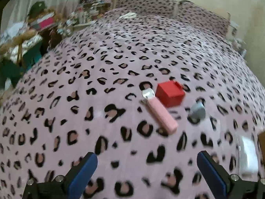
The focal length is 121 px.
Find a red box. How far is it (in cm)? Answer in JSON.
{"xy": [170, 96], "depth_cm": 24.7}
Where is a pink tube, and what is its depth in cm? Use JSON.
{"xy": [160, 113], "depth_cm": 23.6}
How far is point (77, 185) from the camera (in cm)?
6.4
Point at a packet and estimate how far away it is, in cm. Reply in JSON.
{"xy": [246, 155], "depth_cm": 19.8}
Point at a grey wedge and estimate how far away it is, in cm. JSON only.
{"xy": [197, 111], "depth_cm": 25.1}
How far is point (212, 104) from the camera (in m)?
0.297
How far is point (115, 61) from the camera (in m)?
0.355
